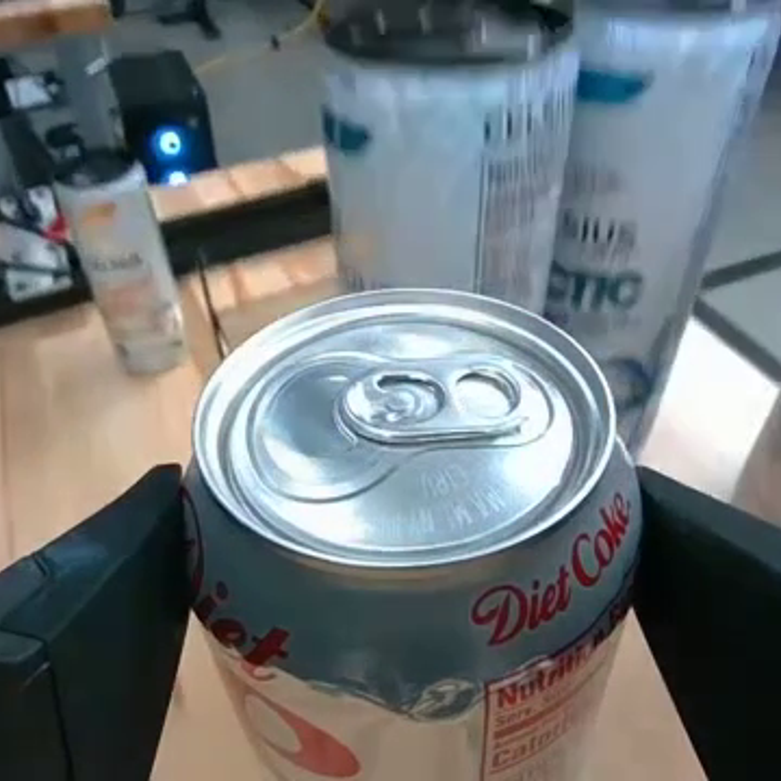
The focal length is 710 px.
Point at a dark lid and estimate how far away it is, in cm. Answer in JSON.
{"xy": [447, 40], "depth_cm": 14.1}
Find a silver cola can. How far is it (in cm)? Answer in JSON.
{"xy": [415, 491], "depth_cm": 8.0}
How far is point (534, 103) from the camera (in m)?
0.138
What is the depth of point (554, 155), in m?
0.152
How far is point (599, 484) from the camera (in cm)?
8.2
